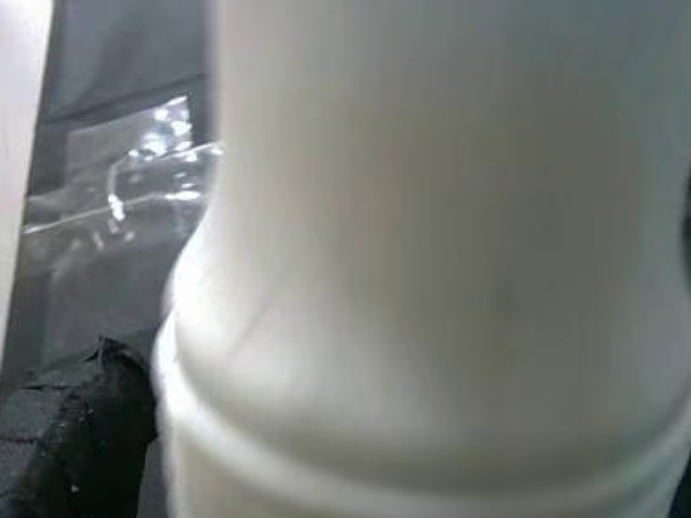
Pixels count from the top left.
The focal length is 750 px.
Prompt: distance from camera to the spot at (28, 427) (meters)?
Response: Estimated at 0.071 m.

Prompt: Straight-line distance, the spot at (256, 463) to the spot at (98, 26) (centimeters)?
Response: Around 40.5 cm.

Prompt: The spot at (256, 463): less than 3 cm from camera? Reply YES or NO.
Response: NO.

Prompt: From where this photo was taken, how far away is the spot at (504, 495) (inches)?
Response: 2.4 in, roughly.

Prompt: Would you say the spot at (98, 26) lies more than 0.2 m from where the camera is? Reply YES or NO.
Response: YES.

